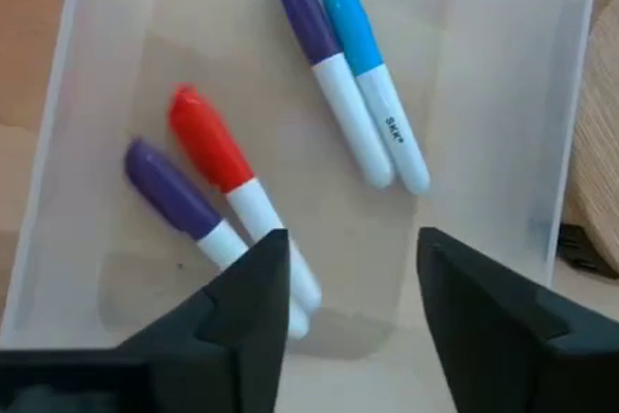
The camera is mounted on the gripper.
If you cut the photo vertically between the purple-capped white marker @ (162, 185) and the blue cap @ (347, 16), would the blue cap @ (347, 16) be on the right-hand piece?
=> Yes.
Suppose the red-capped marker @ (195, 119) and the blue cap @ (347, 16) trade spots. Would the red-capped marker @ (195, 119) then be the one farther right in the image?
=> Yes.
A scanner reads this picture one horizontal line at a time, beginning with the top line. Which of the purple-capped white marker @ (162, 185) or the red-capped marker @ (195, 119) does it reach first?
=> The red-capped marker.
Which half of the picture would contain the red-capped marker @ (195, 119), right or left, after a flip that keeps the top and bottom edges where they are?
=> Right.
